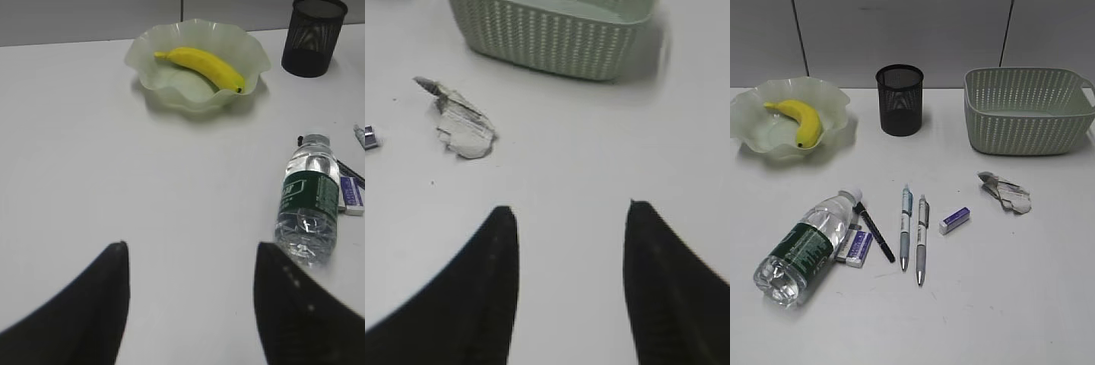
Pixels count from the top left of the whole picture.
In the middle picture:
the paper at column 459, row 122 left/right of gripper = left
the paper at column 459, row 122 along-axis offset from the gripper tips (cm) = 30.3
